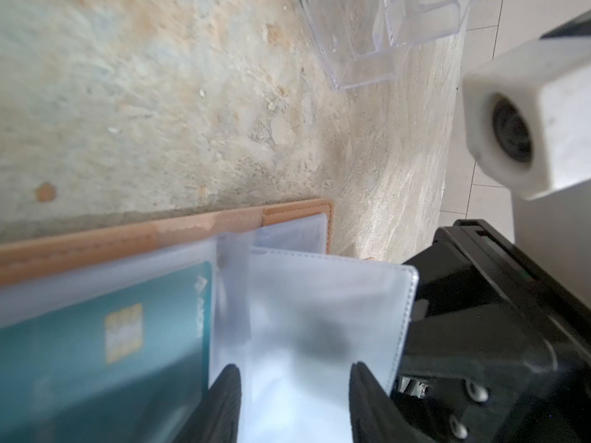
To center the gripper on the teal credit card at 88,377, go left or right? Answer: left
